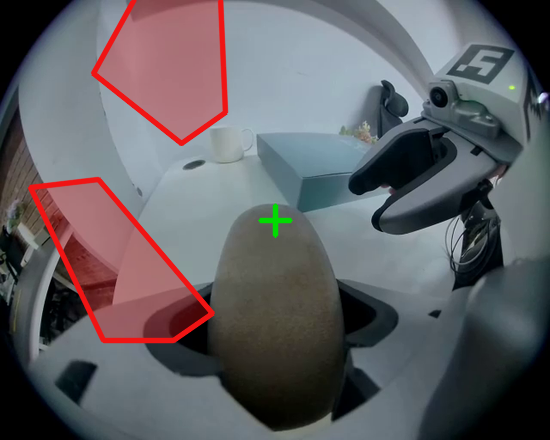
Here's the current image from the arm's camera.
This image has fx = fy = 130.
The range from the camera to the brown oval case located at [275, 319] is 0.052 meters.
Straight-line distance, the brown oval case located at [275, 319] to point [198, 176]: 0.327 meters.
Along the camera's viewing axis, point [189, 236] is 0.156 meters out.
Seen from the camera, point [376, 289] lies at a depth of 0.065 meters.
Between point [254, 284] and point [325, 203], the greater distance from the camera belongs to point [325, 203].
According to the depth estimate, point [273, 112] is 0.420 meters from the camera.
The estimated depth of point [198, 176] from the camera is 0.277 meters.
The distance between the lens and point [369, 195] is 0.219 meters.
